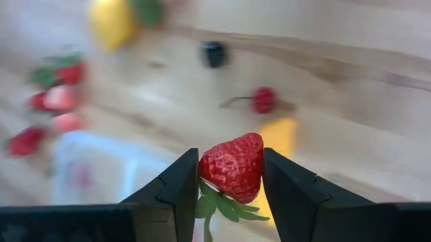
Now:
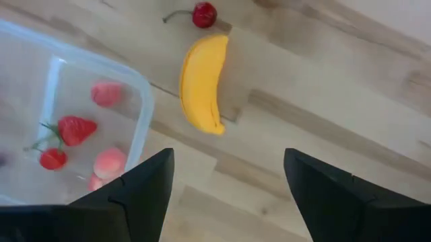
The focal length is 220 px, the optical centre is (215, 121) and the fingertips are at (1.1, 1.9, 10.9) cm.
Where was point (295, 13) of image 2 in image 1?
[374, 83]
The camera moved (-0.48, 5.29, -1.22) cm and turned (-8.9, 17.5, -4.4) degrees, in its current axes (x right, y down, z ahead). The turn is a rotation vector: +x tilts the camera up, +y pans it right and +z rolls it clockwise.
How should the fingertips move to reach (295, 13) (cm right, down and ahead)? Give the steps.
Same point in image 1: (374, 83)
Lens distortion: small
Without the rotation = (374, 83) rotated by (8.9, -17.5, 4.4) degrees = (294, 64)
Parallax in y = 64 - 13 = 51 px
Pixels from centre = 64 - 121 = -57 px
Depth = (focal length * move down - pixels from centre * move ahead) / parallax = (220 * 5.29 - (-57) * (-1.22)) / 51 = (1163.8 - 69.54) / 51 = 1094.26 / 51 = 21.5 cm
Right of the camera ≈ 7.9 cm
Down from the camera ≈ -10.6 cm
Offset = (right, down, depth) - fingertips = (7.9, -10.6, 21.5) - (1.1, 1.9, 10.9) = (6.8, -12.5, 10.6) cm
Between the fingers? no
